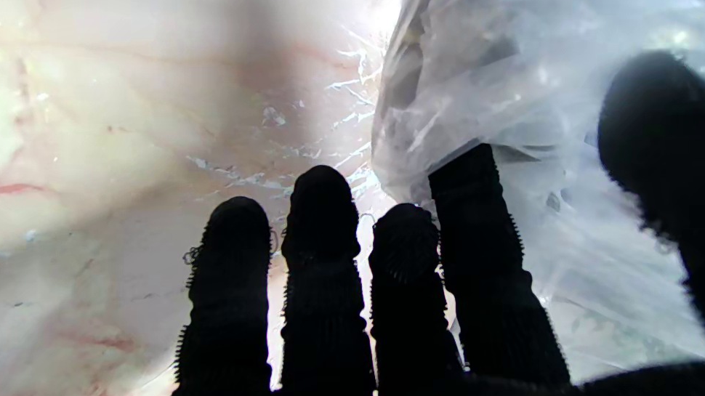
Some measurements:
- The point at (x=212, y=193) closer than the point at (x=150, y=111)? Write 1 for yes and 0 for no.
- 0
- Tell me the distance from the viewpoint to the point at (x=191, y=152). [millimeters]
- About 190 mm.
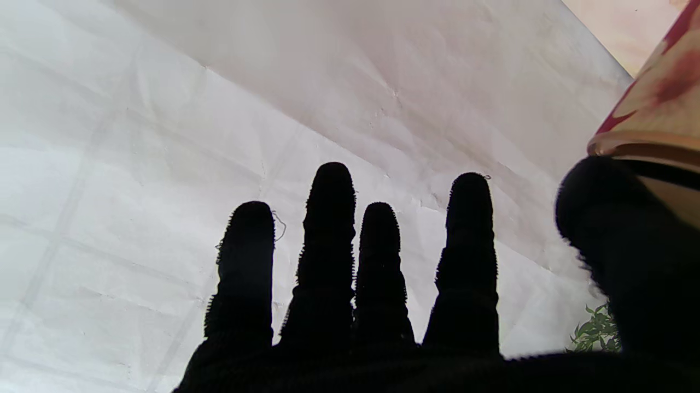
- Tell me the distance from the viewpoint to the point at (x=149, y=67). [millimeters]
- About 209 mm.
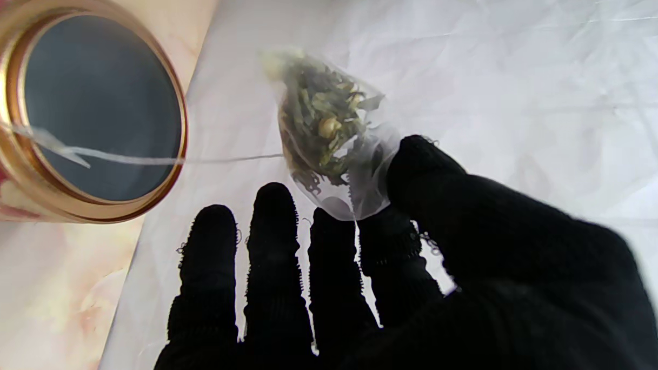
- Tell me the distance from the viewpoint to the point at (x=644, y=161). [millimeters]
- About 282 mm.
